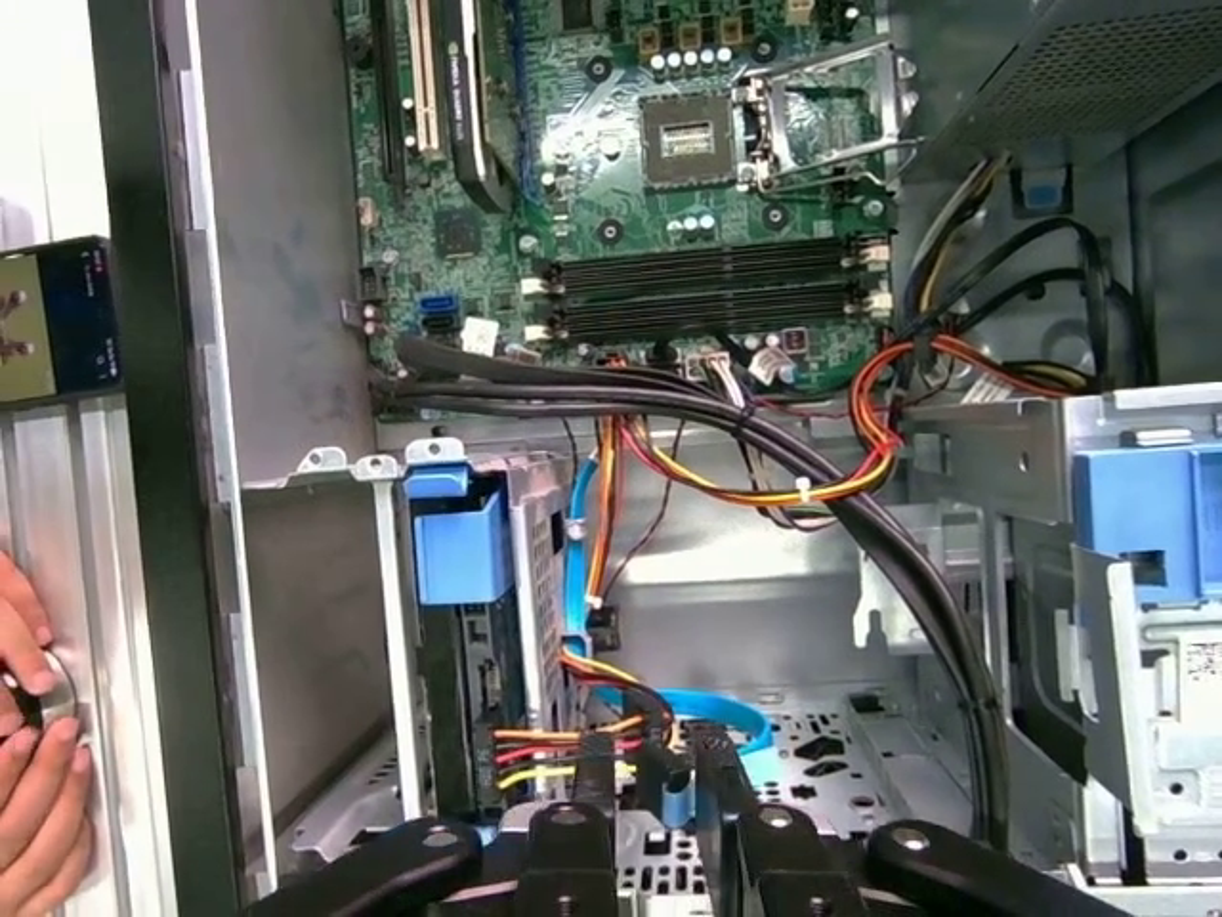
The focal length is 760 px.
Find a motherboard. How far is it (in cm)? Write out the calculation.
Position in the image: (600, 180)
Opposite edges: (359, 198), (888, 198)
Apparent size = 888 - 359 = 529 px
True size: about 24.7 cm
Depth = focal length * true size / apparent size = 760 * 24.7 / 529 = 35.5 cm
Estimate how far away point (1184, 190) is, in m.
0.302
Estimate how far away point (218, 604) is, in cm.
21.4
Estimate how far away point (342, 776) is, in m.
0.293
